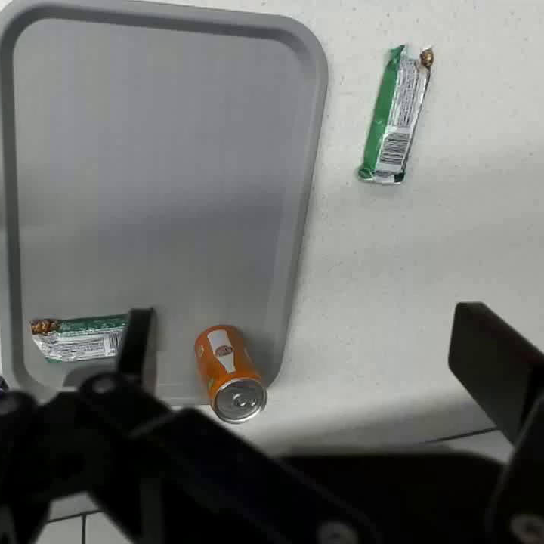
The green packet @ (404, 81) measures 42 mm across.
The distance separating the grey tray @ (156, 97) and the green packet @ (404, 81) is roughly 235 mm.
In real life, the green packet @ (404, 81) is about 122 mm long.
